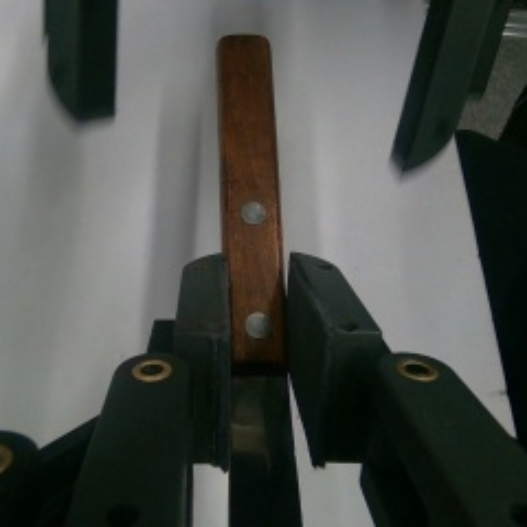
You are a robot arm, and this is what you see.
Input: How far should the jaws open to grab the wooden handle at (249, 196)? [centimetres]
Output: 1.1
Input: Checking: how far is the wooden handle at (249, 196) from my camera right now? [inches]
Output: 3.7
